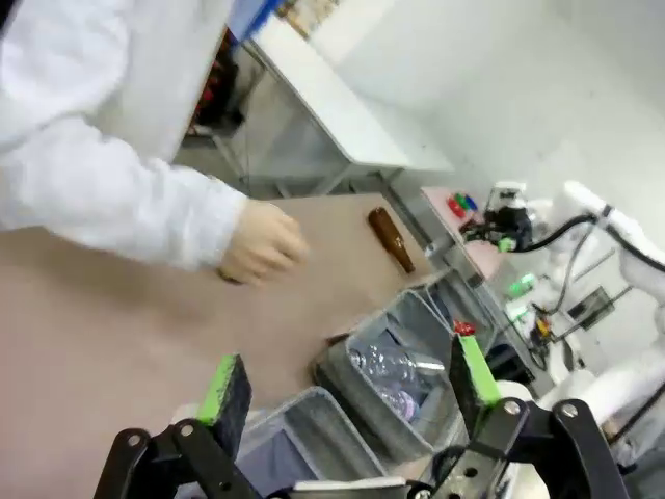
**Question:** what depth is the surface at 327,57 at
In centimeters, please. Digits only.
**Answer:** 188.3

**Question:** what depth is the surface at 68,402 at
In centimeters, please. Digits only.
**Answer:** 29.9

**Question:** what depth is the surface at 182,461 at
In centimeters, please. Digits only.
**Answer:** 8.8

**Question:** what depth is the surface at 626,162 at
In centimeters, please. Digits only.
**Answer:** 251.4

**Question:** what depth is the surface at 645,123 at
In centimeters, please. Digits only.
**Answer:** 232.0

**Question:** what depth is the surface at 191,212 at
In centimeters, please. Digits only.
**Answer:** 36.1

